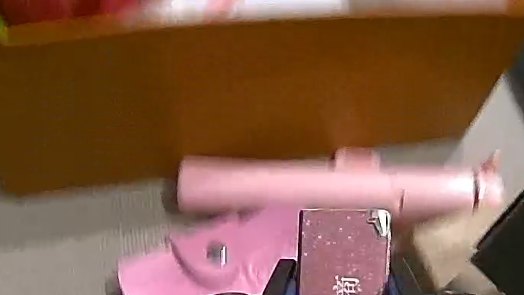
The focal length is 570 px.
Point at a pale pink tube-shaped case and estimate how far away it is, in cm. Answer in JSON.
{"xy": [416, 193], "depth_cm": 30.1}
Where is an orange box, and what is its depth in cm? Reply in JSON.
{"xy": [381, 18], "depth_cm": 26.7}
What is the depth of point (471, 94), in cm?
34.6
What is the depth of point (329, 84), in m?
0.296
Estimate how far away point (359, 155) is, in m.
0.346
